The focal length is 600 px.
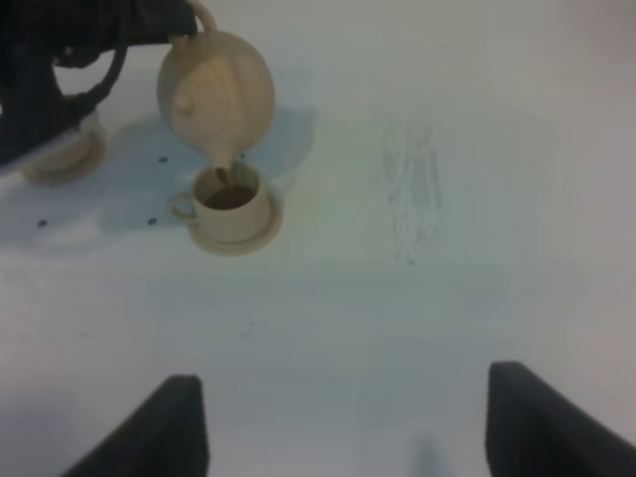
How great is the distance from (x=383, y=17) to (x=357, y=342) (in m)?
0.408

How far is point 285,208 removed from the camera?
481mm

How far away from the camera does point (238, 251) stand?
0.452m

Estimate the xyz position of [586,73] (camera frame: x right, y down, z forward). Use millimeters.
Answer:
(254, -159, 568)

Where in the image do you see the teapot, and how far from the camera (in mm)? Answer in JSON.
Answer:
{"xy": [217, 93], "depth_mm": 375}

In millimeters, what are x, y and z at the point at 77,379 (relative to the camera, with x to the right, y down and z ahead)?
(-156, 89, 394)

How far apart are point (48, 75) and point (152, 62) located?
308 mm

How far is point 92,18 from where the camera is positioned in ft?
1.109

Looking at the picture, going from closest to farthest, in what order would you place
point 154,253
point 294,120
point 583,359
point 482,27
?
point 583,359
point 154,253
point 294,120
point 482,27

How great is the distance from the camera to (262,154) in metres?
0.524

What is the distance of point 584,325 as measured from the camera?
0.394 metres

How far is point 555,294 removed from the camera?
411mm

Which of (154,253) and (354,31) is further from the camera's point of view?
(354,31)

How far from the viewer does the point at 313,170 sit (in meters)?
0.507

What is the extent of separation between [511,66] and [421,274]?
271 millimetres

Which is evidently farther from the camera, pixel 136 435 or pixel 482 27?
pixel 482 27

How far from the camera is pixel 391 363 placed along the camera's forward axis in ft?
1.265

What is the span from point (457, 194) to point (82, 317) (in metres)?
0.296

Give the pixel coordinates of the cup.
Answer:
[230, 204]
